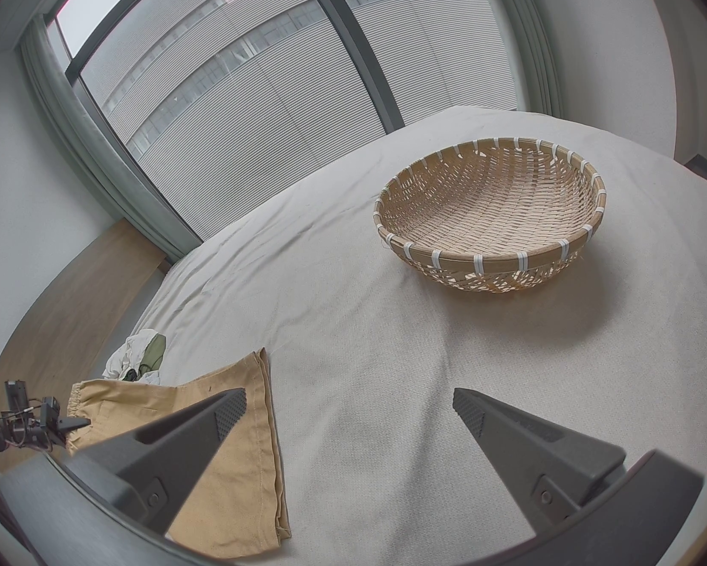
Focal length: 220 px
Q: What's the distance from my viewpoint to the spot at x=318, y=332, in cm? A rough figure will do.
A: 29 centimeters
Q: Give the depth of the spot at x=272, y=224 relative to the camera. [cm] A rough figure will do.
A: 70 centimeters
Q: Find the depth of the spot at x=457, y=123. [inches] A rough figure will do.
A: 26 inches
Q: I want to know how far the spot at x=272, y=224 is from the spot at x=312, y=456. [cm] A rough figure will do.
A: 68 centimeters
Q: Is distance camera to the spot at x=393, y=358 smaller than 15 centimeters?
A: no
